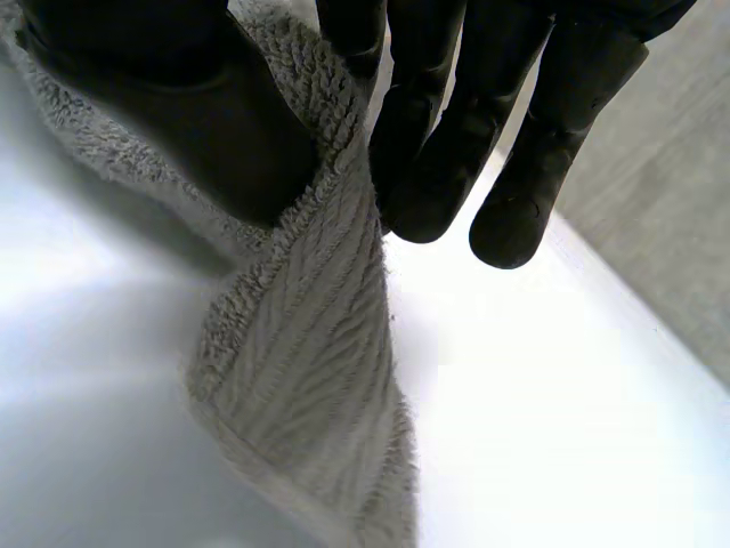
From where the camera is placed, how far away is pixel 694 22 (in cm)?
51.3

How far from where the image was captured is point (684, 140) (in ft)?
1.71

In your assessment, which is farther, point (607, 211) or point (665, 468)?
point (607, 211)

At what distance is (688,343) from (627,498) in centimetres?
31.9

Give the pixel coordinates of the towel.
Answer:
(307, 354)

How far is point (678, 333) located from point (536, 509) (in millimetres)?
401

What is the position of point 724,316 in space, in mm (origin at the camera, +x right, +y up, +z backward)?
(411, -53, -502)

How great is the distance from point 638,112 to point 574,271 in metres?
0.24

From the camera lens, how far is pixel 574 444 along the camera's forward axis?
0.30m

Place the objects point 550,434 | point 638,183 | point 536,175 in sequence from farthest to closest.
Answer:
point 638,183, point 550,434, point 536,175

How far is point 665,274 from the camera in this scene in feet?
1.77

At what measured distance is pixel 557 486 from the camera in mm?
270

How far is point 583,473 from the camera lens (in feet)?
0.94

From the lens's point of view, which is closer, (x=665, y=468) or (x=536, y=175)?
(x=536, y=175)

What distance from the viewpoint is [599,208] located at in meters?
0.59

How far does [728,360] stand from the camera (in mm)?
501

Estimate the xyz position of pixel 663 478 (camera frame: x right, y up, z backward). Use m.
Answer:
(0.222, -0.153, -0.327)

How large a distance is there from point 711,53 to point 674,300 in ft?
0.93
